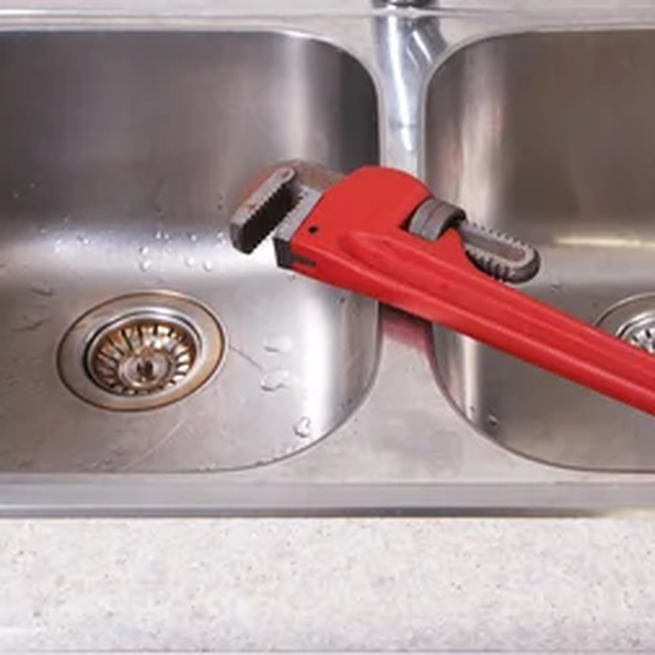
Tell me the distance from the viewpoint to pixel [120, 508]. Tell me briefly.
Maybe 1.04m.
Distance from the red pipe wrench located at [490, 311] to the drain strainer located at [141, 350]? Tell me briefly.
Around 0.32m, point to point.
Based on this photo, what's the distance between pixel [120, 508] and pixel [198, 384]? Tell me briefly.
0.29m or so.
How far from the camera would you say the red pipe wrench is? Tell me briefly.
It's roughly 1.14m from the lens.
